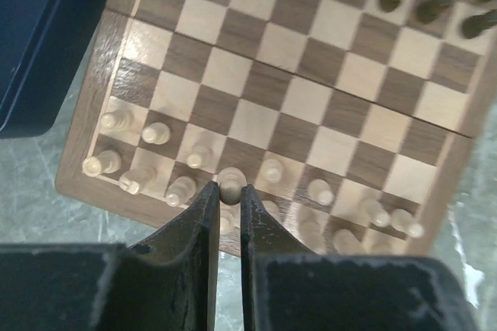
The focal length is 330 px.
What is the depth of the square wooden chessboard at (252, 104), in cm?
24.3
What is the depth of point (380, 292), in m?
0.032
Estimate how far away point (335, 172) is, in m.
0.242
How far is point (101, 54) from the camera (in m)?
0.238
